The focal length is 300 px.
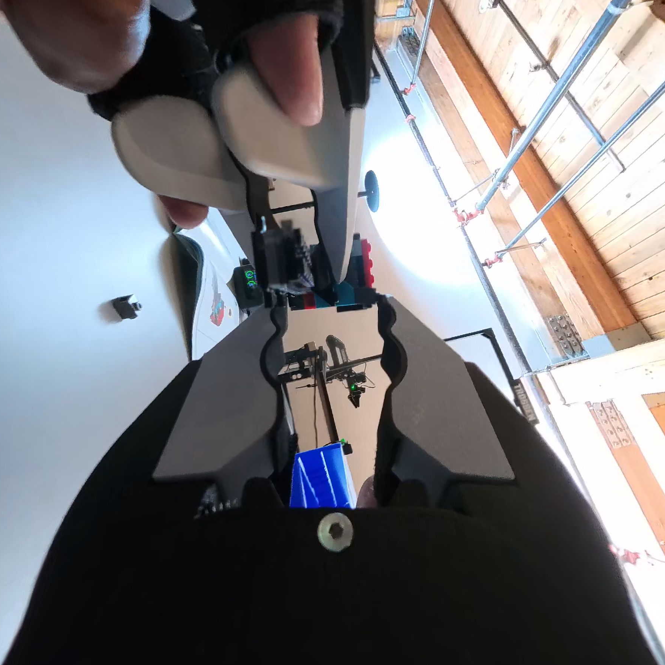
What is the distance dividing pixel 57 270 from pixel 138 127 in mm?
72

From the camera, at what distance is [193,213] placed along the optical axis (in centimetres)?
11.5

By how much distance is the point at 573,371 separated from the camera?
7.421ft

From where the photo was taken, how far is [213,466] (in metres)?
0.07

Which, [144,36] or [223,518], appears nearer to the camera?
[223,518]

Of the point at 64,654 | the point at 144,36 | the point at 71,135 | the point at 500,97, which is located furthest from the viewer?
the point at 500,97

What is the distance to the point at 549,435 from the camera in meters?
2.55

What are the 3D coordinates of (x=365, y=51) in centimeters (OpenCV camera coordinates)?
(1.0, -8.9, 9.3)

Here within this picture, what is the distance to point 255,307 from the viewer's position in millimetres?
492

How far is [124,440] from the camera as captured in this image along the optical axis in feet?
0.23

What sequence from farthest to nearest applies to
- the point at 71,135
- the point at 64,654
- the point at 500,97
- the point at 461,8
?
the point at 461,8, the point at 500,97, the point at 71,135, the point at 64,654

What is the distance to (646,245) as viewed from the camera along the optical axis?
7.100 ft

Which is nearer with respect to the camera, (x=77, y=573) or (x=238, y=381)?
(x=77, y=573)

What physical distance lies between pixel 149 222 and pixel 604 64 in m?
3.42

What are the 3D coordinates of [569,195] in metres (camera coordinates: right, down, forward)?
(2.114, -1.227, 2.639)

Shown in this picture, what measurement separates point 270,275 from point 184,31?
8.4 centimetres

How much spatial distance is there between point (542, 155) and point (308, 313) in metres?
2.70

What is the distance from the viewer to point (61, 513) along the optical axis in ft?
0.34

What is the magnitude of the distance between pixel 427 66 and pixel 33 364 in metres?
5.10

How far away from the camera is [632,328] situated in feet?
7.55

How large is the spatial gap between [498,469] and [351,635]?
0.04 metres

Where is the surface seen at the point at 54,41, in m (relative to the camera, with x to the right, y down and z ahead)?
(-0.065, -0.068, 0.069)

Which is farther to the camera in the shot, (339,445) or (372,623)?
(339,445)
